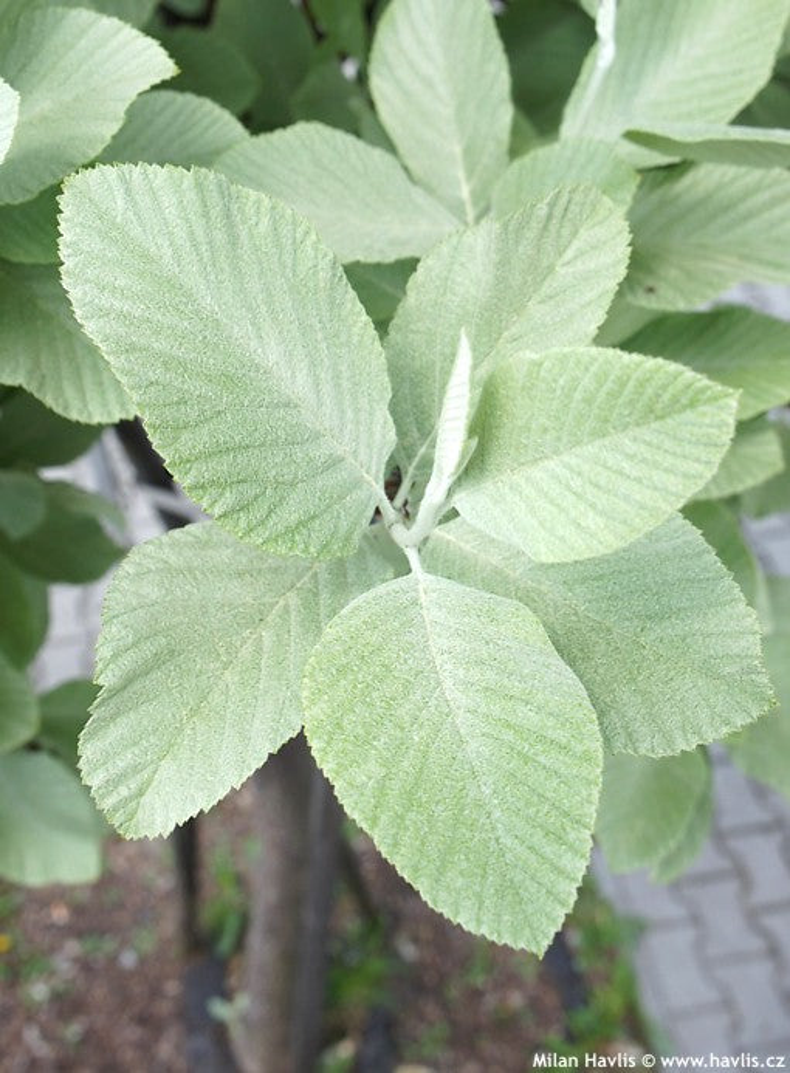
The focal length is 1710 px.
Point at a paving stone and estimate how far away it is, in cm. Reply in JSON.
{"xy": [676, 968], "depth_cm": 282.6}
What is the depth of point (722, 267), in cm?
118.3
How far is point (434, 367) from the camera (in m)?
1.103
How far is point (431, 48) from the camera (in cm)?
122.2
